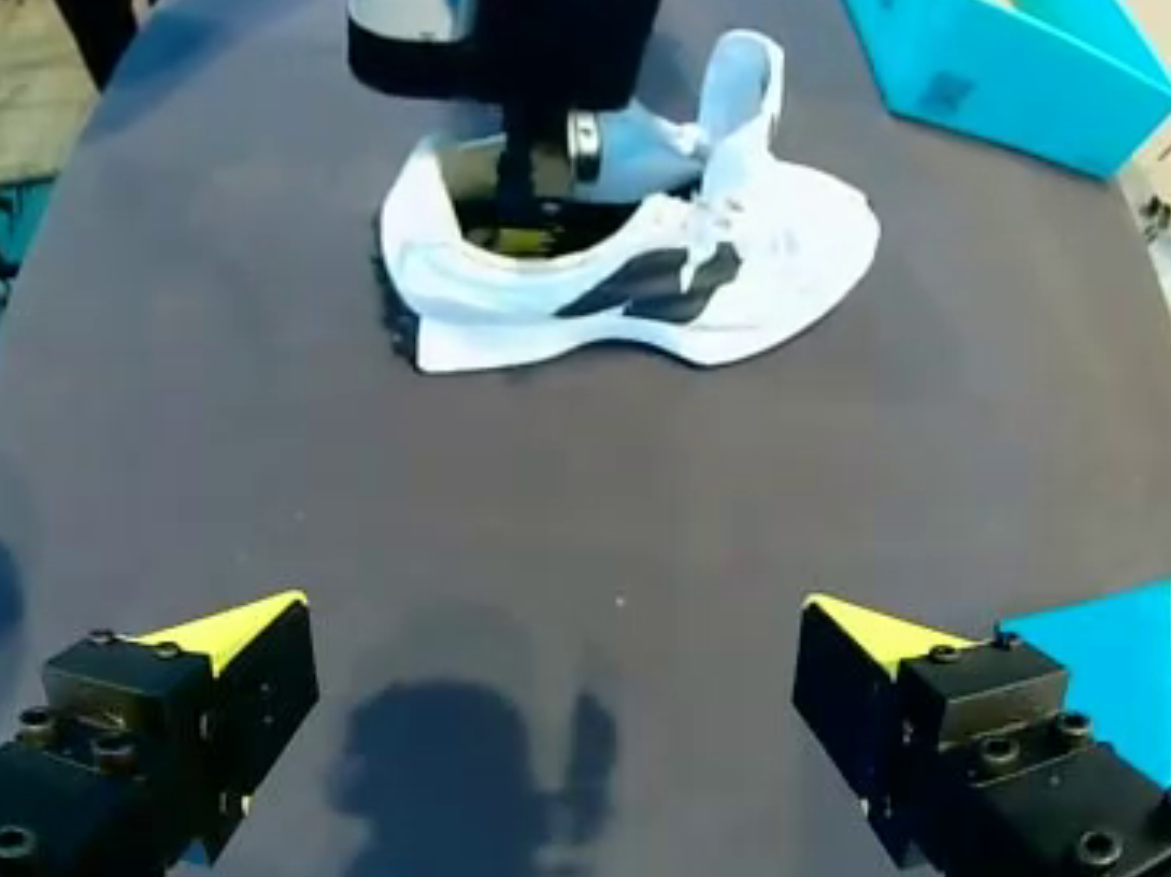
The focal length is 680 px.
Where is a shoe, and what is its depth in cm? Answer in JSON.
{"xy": [711, 269], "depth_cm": 33.4}
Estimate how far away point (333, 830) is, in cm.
26.0
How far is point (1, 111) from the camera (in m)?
1.339
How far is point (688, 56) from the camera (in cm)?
49.0
